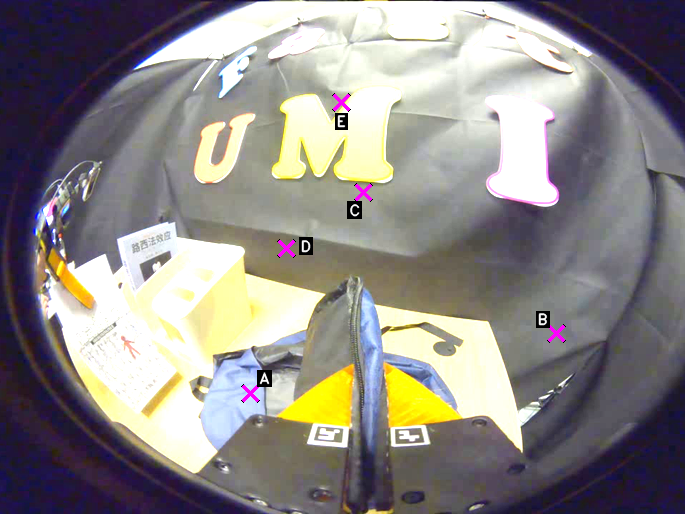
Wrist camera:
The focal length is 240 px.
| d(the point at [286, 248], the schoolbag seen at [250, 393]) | 45.5 cm. |
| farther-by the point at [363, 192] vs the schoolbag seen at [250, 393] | 24.8 cm. |
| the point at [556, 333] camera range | 40.2 cm. |
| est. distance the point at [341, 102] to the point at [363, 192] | 30.0 cm. |
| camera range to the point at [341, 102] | 49.8 cm. |
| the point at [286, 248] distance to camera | 65.9 cm. |
